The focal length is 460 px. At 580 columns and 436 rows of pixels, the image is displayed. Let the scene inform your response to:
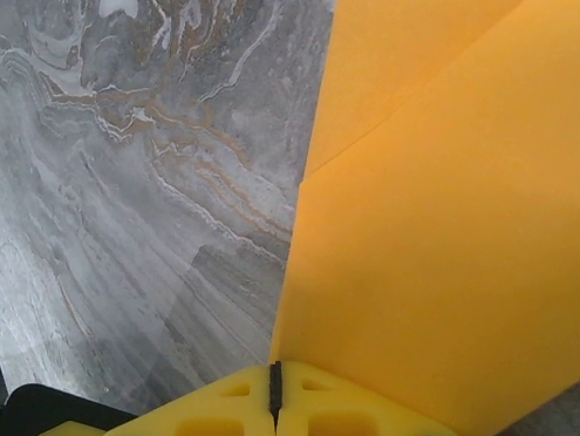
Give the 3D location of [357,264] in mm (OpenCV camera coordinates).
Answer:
(11, 7, 75)

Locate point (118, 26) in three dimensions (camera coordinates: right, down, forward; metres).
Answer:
(-0.049, -0.055, 0.128)

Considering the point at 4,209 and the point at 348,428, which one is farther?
the point at 4,209

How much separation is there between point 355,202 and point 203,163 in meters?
0.049

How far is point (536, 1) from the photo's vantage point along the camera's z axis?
2.28 inches

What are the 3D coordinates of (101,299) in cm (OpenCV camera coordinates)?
(-6.4, 2.7, 15.1)

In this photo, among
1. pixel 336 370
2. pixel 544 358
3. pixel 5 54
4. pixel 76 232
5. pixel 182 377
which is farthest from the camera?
pixel 5 54

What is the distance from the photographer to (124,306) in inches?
5.57

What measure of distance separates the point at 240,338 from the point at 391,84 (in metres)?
0.066

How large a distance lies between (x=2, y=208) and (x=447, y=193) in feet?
0.697

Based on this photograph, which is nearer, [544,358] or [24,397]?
[544,358]

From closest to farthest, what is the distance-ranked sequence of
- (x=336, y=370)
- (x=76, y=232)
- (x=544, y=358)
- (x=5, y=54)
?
(x=544, y=358)
(x=336, y=370)
(x=76, y=232)
(x=5, y=54)

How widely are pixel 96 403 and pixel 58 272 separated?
82mm

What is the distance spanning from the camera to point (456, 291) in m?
0.066

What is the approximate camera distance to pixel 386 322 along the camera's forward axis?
0.074 metres

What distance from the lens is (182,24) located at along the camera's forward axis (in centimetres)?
11.0

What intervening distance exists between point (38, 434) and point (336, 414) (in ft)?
0.223

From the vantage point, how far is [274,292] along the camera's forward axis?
0.098 meters

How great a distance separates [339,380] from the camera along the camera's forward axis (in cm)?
8.2

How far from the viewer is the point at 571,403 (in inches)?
2.52

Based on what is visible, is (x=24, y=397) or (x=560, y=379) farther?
(x=24, y=397)

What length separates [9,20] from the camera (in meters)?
0.181
